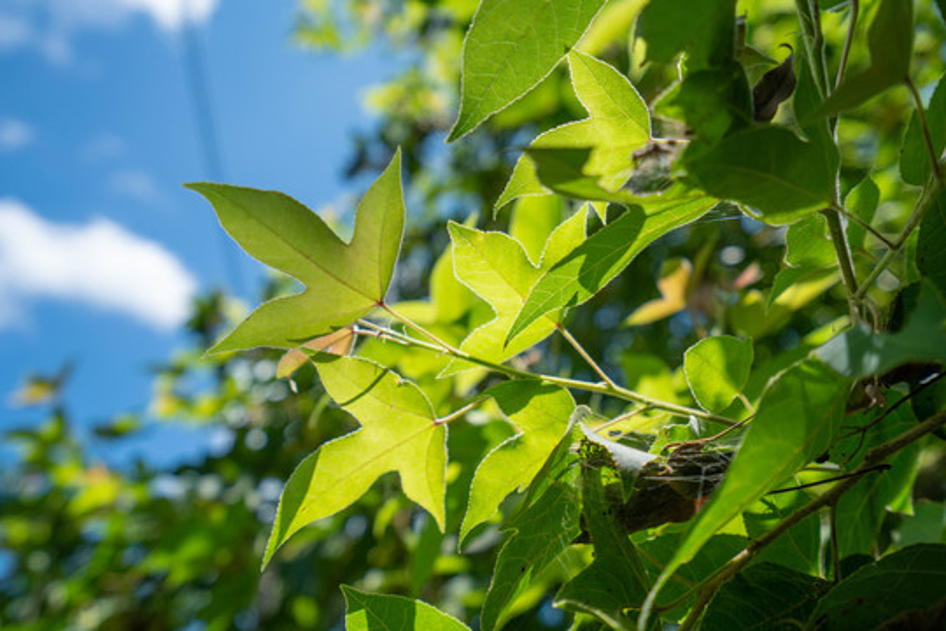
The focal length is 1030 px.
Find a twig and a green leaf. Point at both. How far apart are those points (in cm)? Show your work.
Twig: pixel (924, 128), depth ≈ 37.1 cm
Green leaf: pixel (769, 449), depth ≈ 35.0 cm
Difference in the image plane ≈ 12.9 cm
Depth difference = 37.1 - 35.0 = 2.1 cm
Total distance = √(difference in the image plane² + depth difference²) = √(12.9² + 2.1²) = 13.1 cm
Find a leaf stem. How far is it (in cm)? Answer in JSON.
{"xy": [536, 375], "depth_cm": 47.6}
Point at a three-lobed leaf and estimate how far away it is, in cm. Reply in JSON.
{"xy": [312, 258], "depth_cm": 47.0}
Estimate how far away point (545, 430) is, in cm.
46.2
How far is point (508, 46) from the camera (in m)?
0.433
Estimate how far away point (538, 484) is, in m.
0.452
